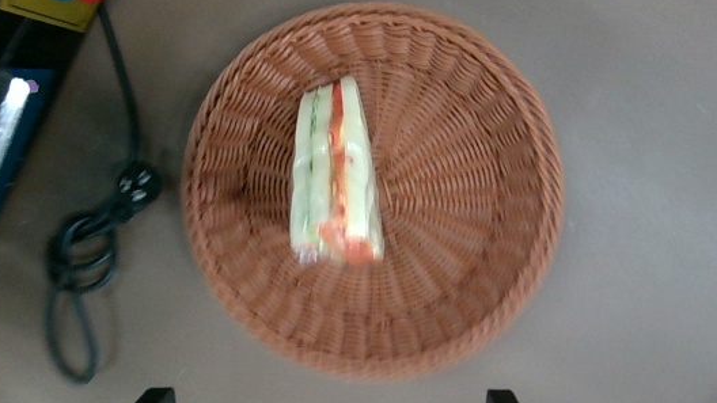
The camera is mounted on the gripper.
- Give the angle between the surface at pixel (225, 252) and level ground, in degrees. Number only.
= 57
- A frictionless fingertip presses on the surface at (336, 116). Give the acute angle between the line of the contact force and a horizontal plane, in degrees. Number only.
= 38
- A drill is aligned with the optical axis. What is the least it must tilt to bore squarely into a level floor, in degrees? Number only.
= 10
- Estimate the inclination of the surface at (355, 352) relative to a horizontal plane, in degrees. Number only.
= 53
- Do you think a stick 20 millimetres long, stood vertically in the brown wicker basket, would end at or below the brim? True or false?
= True.
